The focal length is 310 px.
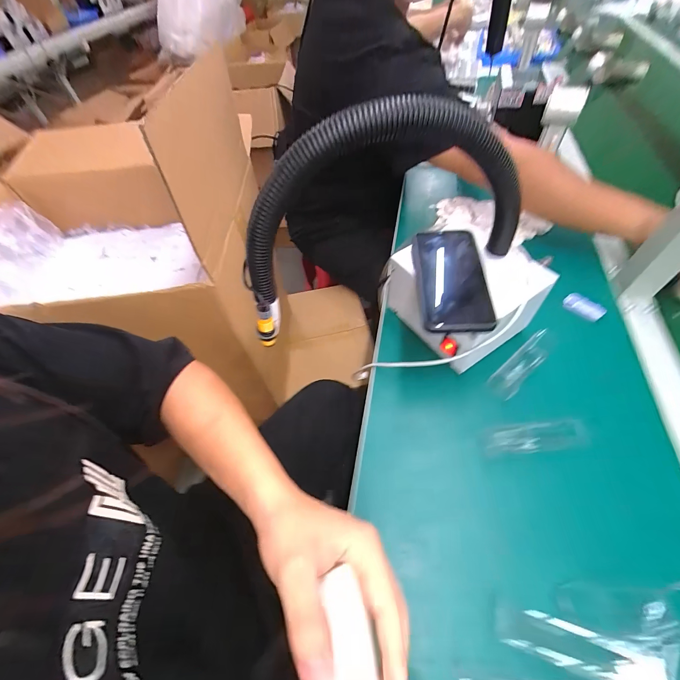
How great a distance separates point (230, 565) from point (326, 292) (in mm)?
702

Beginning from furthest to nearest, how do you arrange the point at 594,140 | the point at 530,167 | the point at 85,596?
the point at 594,140 → the point at 530,167 → the point at 85,596

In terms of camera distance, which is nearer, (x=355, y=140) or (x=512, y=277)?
(x=355, y=140)

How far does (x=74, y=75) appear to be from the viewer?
62.2 cm

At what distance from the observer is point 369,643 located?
0.193 metres

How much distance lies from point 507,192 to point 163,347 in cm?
39.9

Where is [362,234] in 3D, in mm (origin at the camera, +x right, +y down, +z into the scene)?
(60, -275, 811)

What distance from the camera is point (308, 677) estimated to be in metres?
0.152

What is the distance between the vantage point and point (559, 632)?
0.253 metres

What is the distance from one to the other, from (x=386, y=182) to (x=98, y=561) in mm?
647

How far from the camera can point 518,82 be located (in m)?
0.618

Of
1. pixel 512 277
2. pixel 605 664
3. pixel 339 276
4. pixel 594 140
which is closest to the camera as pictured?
pixel 605 664

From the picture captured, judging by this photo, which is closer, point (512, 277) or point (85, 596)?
point (85, 596)

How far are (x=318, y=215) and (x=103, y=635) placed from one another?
80.7 centimetres

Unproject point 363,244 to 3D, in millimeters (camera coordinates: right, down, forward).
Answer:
(65, -259, 840)

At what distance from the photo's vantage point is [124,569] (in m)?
0.216

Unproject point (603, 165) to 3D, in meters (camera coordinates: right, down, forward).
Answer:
(1.011, -0.671, 1.193)

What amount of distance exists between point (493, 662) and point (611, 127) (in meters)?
1.539

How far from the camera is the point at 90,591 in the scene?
0.191 m

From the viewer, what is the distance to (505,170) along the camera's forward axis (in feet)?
1.013

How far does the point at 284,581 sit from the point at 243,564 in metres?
0.282

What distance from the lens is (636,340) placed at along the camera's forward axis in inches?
17.97

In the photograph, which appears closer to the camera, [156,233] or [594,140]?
[156,233]
